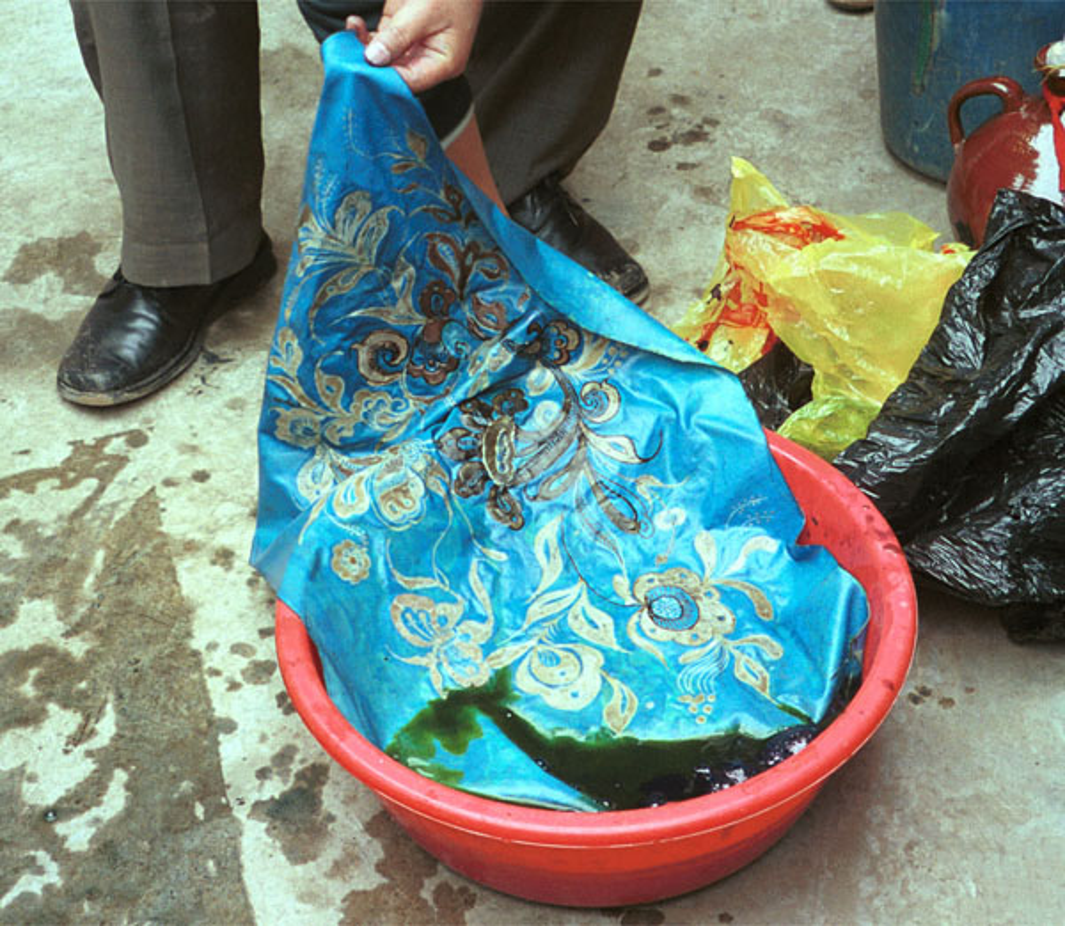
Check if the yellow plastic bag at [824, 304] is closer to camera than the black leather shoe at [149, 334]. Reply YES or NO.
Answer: YES
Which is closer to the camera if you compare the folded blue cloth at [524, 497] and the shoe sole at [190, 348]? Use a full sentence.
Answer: Between the folded blue cloth at [524, 497] and the shoe sole at [190, 348], the lens is nearest to the folded blue cloth.
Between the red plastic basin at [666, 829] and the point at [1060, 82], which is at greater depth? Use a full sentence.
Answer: Between the point at [1060, 82] and the red plastic basin at [666, 829], the one that lies farther from the camera is the point at [1060, 82].
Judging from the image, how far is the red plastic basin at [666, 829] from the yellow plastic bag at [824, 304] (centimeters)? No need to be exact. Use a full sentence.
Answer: A straight line from the red plastic basin at [666, 829] to the yellow plastic bag at [824, 304] would be 53cm long.
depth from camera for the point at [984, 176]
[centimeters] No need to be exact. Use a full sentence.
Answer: Along the camera's viewing axis, the point at [984, 176] is 165cm out.
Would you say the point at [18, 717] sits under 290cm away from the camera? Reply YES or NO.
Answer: YES
